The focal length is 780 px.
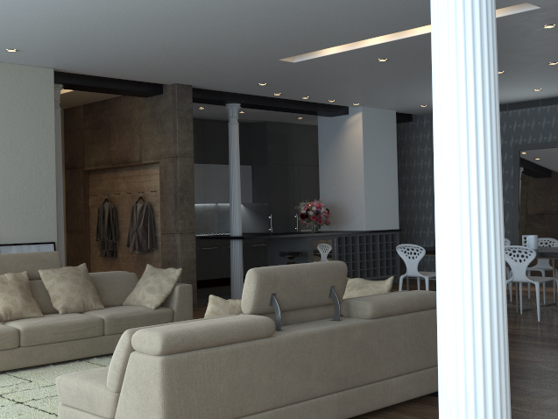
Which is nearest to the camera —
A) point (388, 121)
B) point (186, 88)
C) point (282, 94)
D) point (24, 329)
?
point (24, 329)

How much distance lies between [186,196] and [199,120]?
12.9ft

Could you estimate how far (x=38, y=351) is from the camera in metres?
6.33

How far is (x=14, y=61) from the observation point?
8.47 meters

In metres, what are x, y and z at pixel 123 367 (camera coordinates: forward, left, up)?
(3.82, 0.77, -0.78)

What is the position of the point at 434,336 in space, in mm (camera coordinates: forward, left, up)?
(5152, -1016, -830)

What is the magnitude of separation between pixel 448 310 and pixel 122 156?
952 centimetres

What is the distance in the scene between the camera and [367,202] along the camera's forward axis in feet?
42.5

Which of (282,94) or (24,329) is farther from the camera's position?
(282,94)

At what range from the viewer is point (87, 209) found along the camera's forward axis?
39.0ft

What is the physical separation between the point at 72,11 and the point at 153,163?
4241 millimetres

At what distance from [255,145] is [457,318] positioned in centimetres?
1286

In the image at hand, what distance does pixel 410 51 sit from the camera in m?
8.58

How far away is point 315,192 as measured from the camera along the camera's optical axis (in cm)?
1542

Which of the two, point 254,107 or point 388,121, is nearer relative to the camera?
point 254,107

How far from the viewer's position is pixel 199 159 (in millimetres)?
13867

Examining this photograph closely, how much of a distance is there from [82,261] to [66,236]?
2.05ft

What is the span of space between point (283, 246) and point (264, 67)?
3.87m

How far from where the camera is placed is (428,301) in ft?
16.8

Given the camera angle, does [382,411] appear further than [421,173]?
No

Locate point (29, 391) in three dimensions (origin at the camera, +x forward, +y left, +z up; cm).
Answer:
(550, 178, -130)

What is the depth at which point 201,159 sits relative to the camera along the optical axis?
1391 centimetres

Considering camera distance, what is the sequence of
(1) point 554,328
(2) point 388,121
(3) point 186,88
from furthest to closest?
(2) point 388,121, (3) point 186,88, (1) point 554,328
